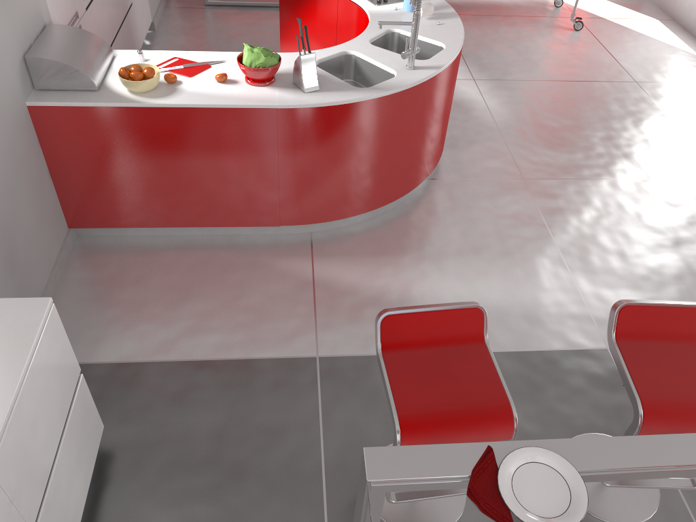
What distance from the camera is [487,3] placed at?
670cm

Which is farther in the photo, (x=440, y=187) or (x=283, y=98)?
(x=440, y=187)

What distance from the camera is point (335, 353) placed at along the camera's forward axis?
2.99 m

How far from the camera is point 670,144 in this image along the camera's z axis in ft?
15.3

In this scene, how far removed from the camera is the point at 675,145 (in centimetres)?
465

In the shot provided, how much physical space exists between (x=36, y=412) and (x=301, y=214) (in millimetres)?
1933

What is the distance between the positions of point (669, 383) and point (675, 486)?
0.64 metres

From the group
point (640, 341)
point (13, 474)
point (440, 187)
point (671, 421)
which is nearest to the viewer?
point (13, 474)

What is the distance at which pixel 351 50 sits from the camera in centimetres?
353

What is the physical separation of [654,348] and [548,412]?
779 millimetres

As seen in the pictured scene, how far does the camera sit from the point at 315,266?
344 cm

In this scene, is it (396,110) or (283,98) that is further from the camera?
(396,110)

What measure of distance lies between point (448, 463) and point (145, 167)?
238 centimetres

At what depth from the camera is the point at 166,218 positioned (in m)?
3.44

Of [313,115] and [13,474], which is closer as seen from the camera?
[13,474]

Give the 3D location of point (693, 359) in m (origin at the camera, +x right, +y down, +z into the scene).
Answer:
(1.22, 0.35, 2.13)

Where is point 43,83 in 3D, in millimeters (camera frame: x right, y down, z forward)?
(-1501, -872, 2968)

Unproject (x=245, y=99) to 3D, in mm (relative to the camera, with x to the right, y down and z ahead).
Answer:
(-518, -812, 3033)

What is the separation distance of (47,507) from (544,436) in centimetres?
201

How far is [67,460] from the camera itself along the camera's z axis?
2.11 m

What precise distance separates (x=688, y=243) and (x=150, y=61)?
339cm

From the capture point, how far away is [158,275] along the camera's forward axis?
3324 millimetres

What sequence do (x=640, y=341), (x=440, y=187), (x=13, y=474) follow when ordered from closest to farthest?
(x=13, y=474), (x=640, y=341), (x=440, y=187)
